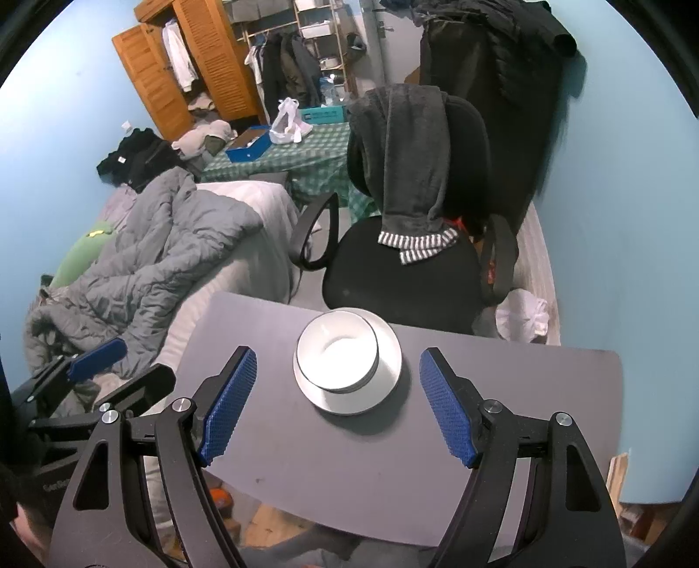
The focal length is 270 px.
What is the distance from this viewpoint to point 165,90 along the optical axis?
1.549 m

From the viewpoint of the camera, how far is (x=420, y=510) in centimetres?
29.4

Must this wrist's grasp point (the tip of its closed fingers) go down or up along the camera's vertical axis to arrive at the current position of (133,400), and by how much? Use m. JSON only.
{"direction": "down", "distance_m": 0.020}

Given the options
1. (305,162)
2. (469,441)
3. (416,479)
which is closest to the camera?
(469,441)

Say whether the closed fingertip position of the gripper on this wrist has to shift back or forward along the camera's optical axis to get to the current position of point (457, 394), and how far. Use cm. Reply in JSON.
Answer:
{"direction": "back", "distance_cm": 4.4}

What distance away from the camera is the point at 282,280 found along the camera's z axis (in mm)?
1274

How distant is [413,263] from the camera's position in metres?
0.789

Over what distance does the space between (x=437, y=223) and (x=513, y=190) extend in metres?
0.460

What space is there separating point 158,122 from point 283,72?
1168 mm

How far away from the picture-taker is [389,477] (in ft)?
1.099

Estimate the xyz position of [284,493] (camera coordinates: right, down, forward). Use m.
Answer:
(-0.089, 0.348, 0.342)

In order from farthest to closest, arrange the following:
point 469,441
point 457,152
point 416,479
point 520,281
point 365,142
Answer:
1. point 520,281
2. point 365,142
3. point 457,152
4. point 416,479
5. point 469,441

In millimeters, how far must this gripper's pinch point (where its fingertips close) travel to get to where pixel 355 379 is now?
207

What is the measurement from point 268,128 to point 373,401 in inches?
69.56

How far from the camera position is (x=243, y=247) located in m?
1.020

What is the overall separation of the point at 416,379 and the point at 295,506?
0.983 feet

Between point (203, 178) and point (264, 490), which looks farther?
point (203, 178)

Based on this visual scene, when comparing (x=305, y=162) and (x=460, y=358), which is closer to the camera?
(x=460, y=358)

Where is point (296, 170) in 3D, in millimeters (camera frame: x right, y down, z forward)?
(-247, -668, 1483)

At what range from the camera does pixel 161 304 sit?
81.8cm

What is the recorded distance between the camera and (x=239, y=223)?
966 millimetres

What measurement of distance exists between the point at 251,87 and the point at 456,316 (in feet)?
7.192

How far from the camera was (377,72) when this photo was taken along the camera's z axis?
72.62 inches

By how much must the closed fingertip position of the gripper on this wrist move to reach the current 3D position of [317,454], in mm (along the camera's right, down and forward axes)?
(-34, 240, 245)

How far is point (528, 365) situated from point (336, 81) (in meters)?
2.074

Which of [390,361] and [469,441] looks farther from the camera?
[390,361]

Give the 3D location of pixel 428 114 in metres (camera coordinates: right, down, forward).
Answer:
(0.244, -0.459, 0.596)
